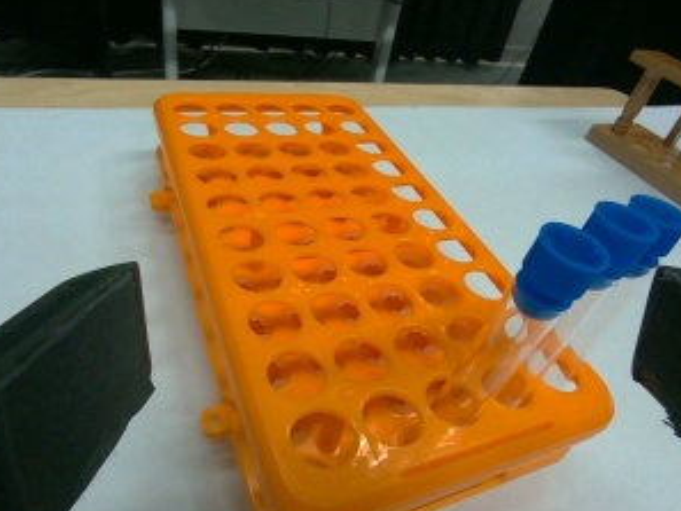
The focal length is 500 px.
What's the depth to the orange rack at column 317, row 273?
7.7 inches
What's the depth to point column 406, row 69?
92.2 inches
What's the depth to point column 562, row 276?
4.3 inches
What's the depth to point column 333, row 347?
6.4 inches
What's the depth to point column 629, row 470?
8.1 inches
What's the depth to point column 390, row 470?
5.3 inches
